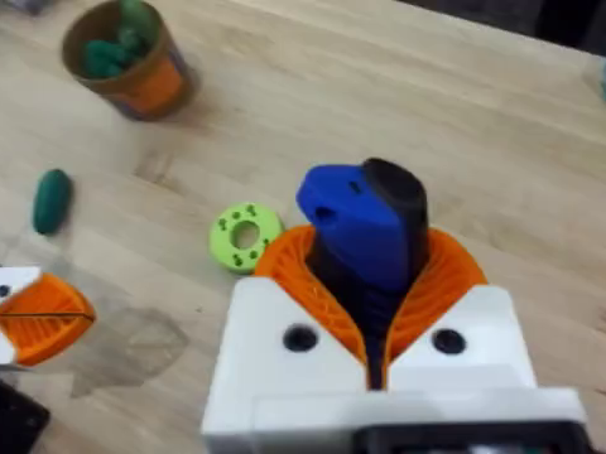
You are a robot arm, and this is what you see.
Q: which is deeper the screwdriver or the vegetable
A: the vegetable
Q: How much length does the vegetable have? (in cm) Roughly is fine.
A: about 9cm
